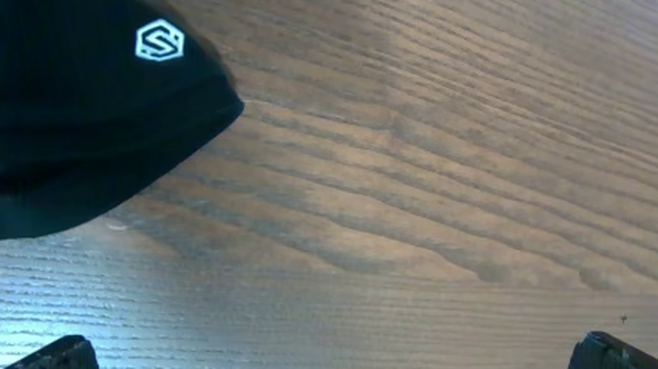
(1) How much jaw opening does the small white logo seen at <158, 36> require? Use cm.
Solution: ~1.7 cm
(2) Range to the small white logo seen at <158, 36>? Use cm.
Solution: ~18.9 cm
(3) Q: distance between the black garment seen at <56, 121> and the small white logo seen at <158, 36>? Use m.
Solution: ~0.048 m
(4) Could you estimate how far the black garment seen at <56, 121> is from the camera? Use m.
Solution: ~0.173 m
